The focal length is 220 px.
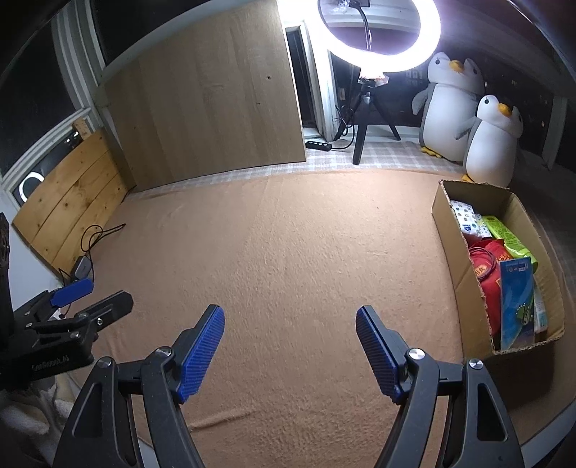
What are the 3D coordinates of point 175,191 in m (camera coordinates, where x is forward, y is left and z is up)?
(0.529, 0.306, 0.158)

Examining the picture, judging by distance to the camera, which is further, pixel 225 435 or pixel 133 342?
pixel 133 342

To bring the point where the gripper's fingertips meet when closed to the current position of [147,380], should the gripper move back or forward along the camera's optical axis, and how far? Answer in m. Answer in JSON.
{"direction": "back", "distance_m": 0.077}

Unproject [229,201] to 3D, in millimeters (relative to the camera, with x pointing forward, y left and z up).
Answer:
(436, 123, 99)

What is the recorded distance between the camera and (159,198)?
52.5cm

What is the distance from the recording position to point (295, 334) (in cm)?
24.6

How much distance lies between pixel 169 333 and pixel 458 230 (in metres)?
0.410

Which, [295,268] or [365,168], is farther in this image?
[365,168]

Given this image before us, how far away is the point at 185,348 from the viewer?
0.239ft

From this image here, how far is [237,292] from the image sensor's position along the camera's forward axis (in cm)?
29.7

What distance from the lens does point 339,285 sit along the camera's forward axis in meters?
0.274

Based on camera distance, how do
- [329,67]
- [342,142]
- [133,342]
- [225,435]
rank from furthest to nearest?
[342,142], [329,67], [133,342], [225,435]

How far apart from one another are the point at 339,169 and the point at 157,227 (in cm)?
42.1

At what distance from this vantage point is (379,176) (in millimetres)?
397

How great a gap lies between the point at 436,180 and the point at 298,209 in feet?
0.957

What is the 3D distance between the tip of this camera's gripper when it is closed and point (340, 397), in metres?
0.141

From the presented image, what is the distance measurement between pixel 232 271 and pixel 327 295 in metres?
0.144

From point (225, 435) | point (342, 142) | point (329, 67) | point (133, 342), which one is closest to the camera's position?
point (225, 435)

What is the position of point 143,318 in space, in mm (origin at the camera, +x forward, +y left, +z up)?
(296, 240, -112)

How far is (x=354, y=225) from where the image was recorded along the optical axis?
1.084 ft

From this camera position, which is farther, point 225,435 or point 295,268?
point 295,268

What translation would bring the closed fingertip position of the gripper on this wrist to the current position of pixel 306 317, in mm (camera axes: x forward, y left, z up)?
(127, -19, -44)

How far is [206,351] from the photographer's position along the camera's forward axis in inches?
3.16

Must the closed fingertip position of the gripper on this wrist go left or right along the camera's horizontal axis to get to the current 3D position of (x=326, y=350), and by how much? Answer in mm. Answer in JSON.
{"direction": "right", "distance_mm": 40}

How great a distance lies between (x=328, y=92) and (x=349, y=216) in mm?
335

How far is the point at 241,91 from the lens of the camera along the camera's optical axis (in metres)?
0.384

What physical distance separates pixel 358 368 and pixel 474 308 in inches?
5.62
